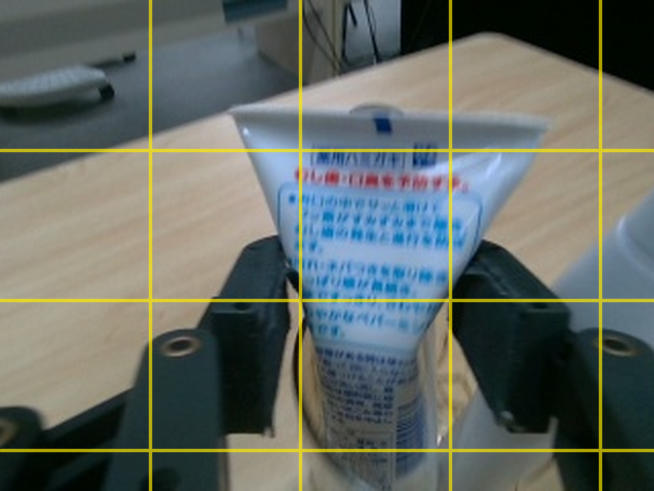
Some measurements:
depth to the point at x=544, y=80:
44.8 centimetres
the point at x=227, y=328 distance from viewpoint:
7.1 centimetres
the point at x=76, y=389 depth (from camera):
21.4 centimetres
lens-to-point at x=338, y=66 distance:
147.7 centimetres
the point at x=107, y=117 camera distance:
146.2 centimetres
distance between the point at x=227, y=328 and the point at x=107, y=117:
162.3 centimetres
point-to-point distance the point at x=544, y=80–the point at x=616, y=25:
47.0 centimetres
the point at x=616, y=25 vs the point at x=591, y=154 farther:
The point at x=616, y=25
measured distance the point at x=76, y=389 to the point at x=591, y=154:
39.0 centimetres
